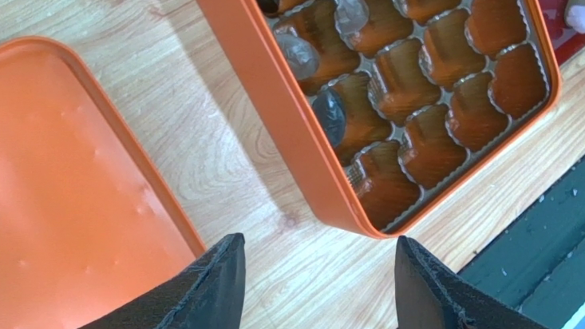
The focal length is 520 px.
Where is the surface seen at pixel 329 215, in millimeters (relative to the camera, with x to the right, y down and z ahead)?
(22, 31, 310)

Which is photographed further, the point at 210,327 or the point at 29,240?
the point at 29,240

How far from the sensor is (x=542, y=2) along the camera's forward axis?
413 mm

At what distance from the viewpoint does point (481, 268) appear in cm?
39.6

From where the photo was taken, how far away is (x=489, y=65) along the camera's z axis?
32.4cm

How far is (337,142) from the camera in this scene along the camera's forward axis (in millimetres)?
308

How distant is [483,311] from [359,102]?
0.728 feet

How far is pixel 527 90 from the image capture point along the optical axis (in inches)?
13.98

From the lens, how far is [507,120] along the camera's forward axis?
0.334 metres

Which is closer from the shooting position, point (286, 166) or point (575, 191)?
point (286, 166)

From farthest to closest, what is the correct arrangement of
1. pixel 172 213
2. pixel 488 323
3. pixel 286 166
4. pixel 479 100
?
pixel 479 100
pixel 286 166
pixel 172 213
pixel 488 323

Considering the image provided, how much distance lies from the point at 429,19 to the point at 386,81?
4.6 cm

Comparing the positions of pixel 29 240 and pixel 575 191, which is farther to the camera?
pixel 575 191

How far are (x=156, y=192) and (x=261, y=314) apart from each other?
0.100 m

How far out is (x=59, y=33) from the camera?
0.868ft

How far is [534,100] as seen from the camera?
35.1 centimetres

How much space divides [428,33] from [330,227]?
144 mm

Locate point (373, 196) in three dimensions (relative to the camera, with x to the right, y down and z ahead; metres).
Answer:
(0.053, 0.021, 0.331)

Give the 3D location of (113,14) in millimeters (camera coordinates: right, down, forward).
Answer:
(-91, -77, 275)

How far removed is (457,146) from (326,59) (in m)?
0.100

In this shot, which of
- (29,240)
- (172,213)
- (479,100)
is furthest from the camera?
(479,100)

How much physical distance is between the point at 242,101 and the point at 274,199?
0.062 metres

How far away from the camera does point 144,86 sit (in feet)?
0.928
